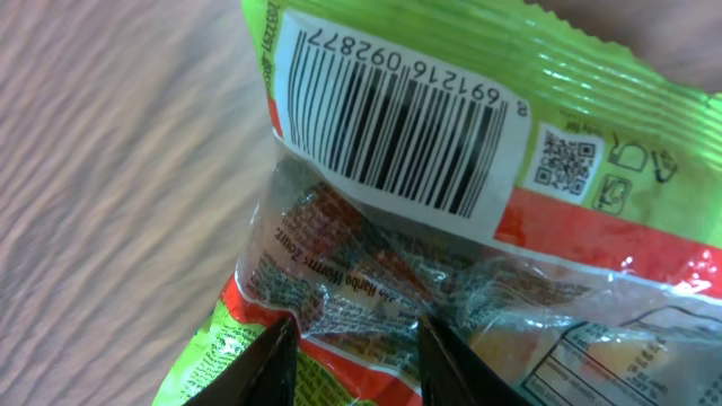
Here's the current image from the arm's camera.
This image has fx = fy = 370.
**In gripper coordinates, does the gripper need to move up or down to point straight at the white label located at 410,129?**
up

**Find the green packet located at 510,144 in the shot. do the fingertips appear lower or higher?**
lower

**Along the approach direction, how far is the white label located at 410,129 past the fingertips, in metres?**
roughly 0.008 metres

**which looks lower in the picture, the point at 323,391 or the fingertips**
the point at 323,391

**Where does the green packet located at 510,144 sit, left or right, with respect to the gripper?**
right

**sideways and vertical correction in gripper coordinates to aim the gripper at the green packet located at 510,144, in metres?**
right: 0.033 metres; up: 0.049 metres

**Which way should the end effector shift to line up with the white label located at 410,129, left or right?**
right

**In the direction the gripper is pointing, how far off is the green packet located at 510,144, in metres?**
roughly 0.006 metres

